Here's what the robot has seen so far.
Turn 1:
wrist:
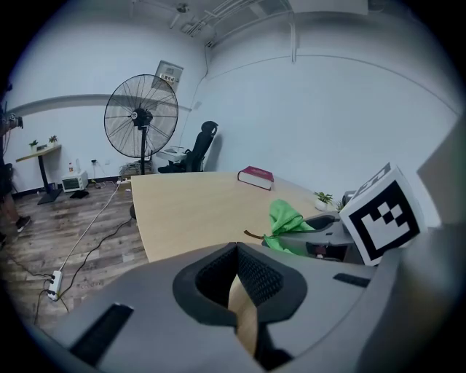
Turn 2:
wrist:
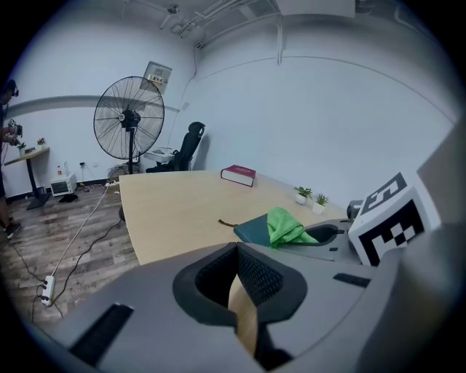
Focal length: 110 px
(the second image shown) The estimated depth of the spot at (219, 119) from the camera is 1.359m.
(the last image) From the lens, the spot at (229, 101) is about 1.216m away.
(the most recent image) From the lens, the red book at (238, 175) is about 0.550m away.
